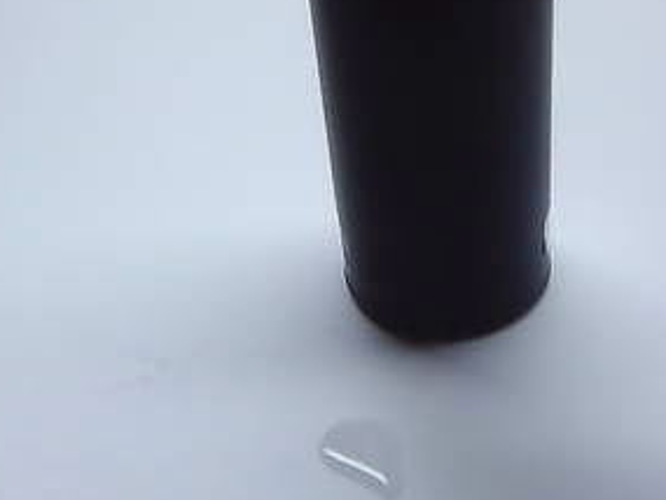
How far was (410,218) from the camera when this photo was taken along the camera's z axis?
11.48 inches

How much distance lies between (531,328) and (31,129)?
0.23 m

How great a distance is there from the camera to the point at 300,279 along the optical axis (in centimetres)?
34.8

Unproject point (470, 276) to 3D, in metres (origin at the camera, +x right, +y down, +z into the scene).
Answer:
(0.039, 0.008, 0.303)

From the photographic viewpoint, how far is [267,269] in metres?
0.35

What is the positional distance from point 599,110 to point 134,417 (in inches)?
8.25

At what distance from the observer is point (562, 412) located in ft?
0.96

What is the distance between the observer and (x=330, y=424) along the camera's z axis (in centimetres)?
29.9

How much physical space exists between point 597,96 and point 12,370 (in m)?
0.24

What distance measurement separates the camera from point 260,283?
0.35 meters

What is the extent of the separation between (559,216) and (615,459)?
10.2 centimetres

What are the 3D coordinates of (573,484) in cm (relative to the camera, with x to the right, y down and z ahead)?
(6.1, 5.9, 27.4)

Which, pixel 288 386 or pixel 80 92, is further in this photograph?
pixel 80 92

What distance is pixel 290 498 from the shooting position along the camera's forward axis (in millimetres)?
281

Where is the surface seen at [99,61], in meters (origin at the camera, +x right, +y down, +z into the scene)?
(-0.107, -0.086, 0.480)

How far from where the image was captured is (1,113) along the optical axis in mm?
455

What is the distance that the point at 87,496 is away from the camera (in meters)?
0.29

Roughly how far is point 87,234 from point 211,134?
2.81 inches

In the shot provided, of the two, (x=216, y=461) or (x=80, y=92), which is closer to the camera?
(x=216, y=461)

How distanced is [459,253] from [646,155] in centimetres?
11.5

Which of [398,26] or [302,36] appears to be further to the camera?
[302,36]
